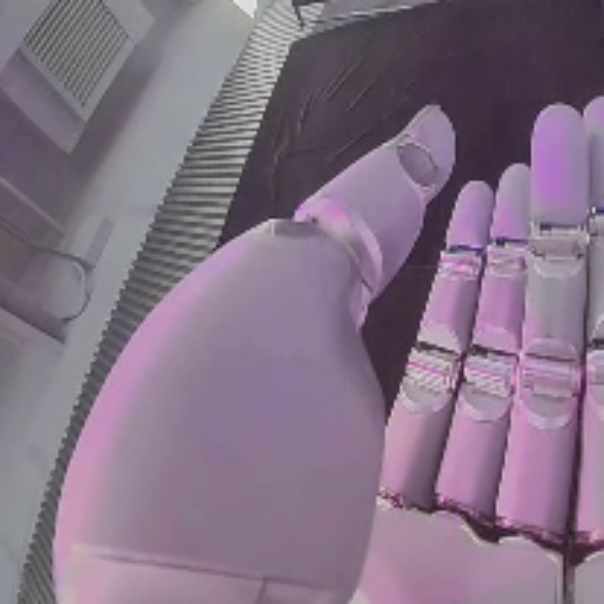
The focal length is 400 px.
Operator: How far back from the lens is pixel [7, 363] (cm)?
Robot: 158.6 cm from the camera.
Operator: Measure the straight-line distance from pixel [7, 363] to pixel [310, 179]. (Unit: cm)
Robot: ~155.9 cm
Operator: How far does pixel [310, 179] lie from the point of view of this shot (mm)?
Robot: Around 1177 mm.
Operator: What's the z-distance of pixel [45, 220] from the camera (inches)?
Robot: Depth: 72.0 in.
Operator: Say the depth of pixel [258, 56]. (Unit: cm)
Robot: 167.4 cm from the camera.
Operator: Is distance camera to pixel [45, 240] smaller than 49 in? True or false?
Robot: false
